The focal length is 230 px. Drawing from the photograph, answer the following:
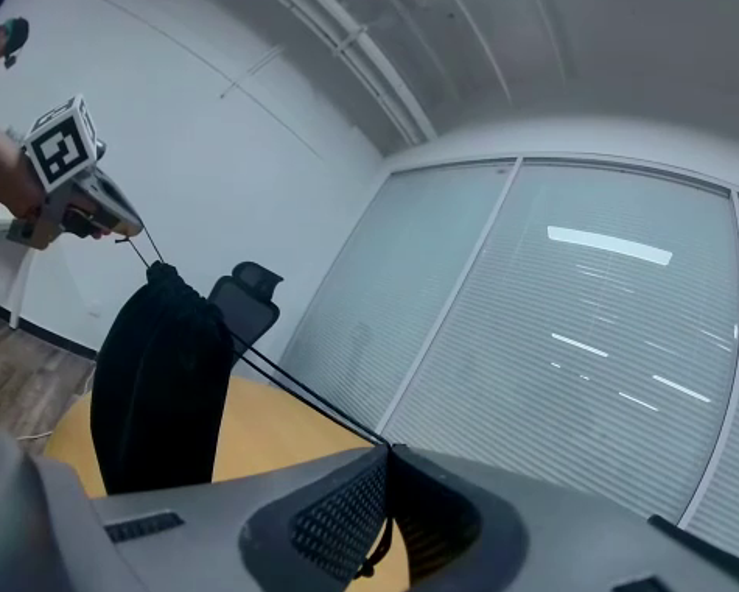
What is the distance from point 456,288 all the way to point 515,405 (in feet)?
1.770

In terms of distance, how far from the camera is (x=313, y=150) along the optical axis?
5.585 ft

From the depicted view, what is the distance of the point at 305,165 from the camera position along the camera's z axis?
5.528 feet

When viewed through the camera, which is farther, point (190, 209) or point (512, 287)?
point (190, 209)

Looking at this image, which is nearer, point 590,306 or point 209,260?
point 590,306

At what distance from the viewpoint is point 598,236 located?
0.667 meters

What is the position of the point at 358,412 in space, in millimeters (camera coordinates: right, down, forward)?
(-60, 544, 1025)

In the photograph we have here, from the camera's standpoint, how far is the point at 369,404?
100.9 centimetres

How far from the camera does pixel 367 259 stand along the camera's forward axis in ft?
5.024

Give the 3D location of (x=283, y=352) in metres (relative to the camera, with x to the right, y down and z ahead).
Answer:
(-0.653, 0.416, 1.705)

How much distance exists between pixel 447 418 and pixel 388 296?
27.22 inches

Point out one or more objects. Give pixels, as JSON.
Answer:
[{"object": "bag", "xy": [154, 387]}]

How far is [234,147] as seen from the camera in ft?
4.611

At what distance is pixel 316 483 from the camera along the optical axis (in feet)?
0.191

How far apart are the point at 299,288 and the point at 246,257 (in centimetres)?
43.2

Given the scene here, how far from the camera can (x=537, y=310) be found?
2.356ft

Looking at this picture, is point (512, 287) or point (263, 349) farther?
point (263, 349)

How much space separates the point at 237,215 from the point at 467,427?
5.818 ft
